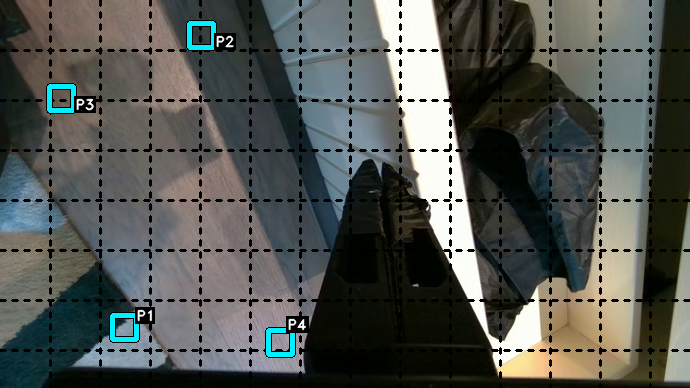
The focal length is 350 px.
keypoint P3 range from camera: 0.403 meters
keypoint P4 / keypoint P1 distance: 0.243 meters
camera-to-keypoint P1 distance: 0.496 meters
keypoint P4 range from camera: 0.610 meters
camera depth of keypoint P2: 0.436 meters
